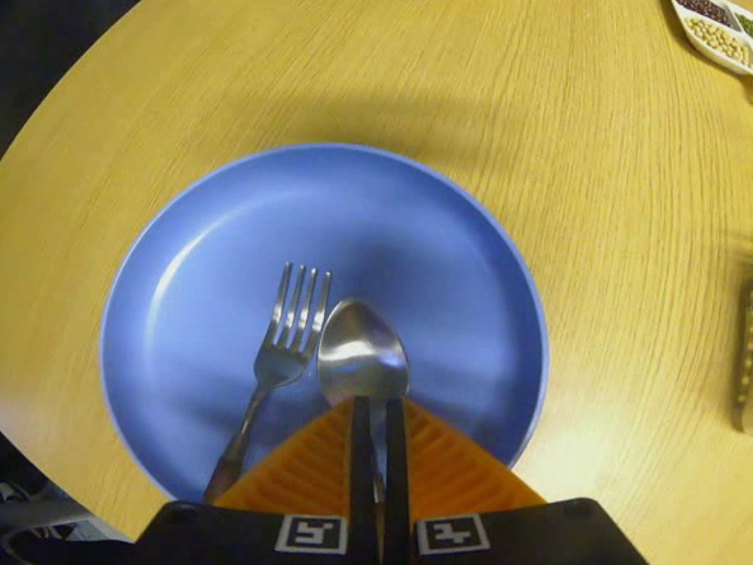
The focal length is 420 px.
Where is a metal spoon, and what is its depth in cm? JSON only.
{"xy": [358, 352], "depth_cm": 16.8}
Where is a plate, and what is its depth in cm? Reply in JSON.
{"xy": [342, 208], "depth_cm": 19.9}
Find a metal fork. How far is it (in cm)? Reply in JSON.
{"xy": [297, 310], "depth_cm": 18.5}
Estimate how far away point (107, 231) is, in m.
0.230
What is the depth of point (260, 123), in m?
0.245
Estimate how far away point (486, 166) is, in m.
0.212
